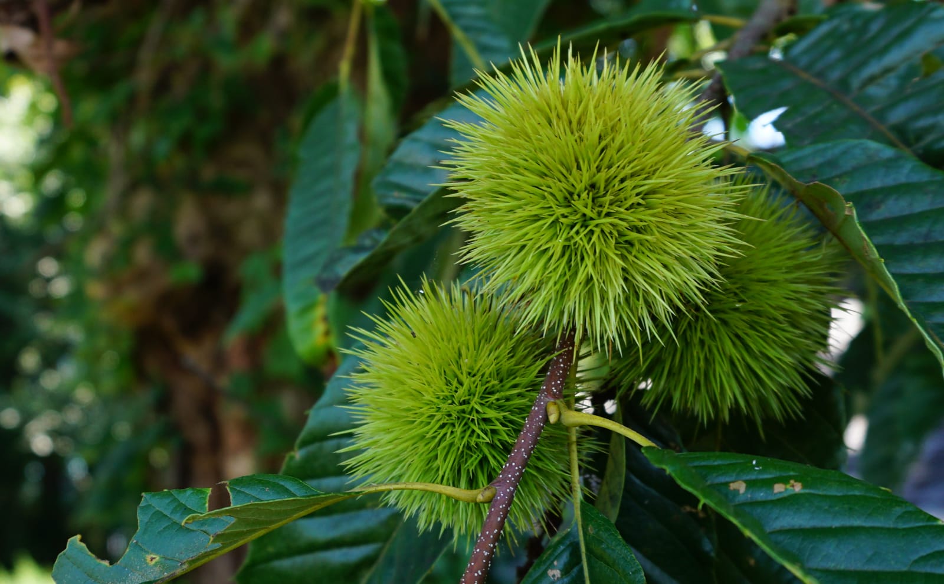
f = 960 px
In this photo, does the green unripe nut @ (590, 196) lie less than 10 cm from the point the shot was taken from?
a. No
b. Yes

a

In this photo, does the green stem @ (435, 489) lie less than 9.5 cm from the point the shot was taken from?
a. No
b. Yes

a

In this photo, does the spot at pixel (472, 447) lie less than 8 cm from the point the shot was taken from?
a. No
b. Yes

a

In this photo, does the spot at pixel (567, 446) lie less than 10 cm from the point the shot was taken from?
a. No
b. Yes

a

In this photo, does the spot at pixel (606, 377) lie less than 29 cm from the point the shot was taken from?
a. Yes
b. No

a

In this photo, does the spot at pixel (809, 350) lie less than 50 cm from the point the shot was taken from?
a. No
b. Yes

b

